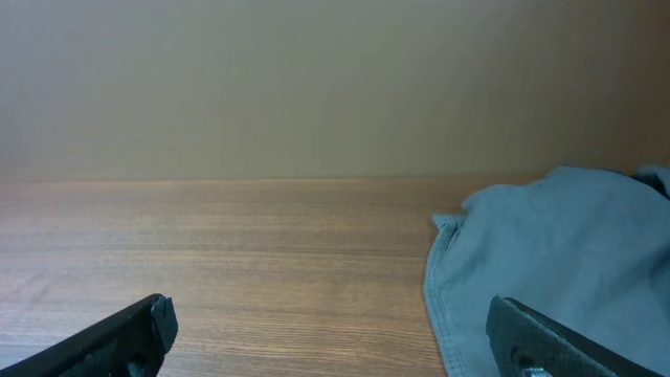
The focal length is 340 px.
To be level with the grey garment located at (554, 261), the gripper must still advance 19.3 centimetres.
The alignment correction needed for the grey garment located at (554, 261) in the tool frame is 21.1 centimetres to the right and 12.7 centimetres down.
